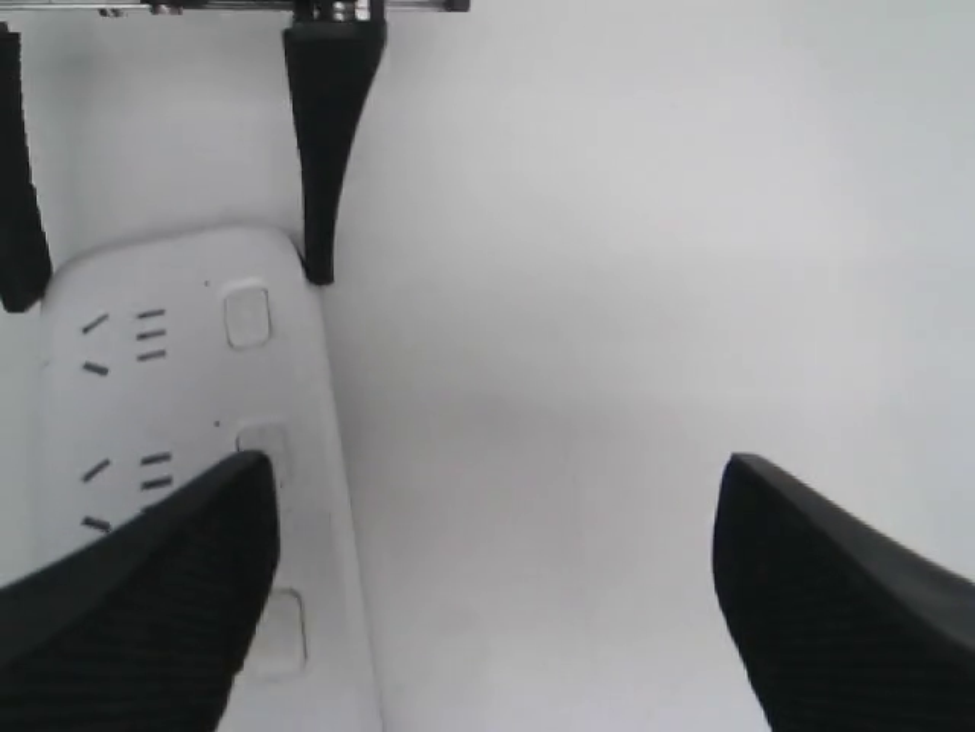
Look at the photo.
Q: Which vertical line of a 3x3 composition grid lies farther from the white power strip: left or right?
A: right
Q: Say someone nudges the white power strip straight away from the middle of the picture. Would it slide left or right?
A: left
